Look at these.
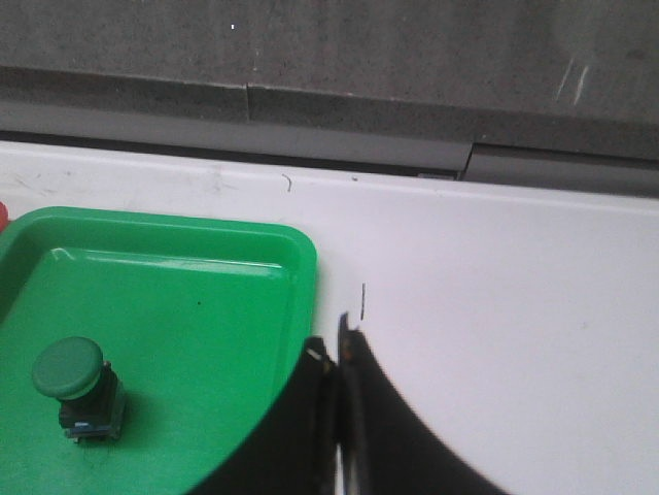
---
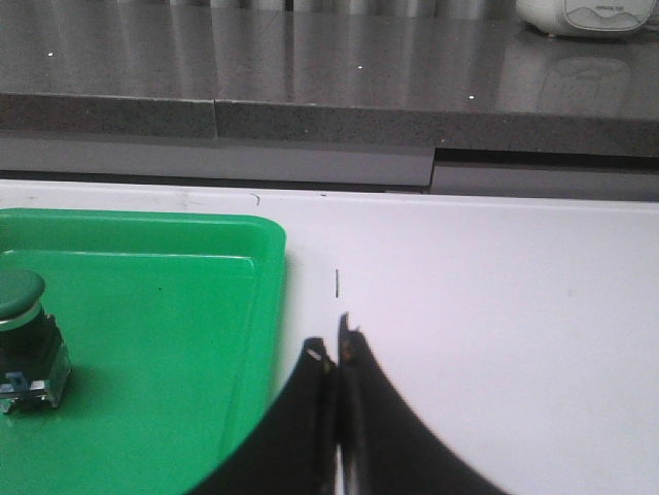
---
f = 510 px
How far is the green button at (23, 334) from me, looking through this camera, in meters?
0.261

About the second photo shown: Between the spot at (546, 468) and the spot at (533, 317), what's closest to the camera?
spot at (546, 468)

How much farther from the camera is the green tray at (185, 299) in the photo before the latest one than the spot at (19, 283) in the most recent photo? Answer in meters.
0.153

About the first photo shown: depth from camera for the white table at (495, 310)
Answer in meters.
0.428

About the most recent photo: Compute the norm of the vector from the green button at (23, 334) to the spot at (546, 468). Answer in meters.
0.282

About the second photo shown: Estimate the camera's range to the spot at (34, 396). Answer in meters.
0.276

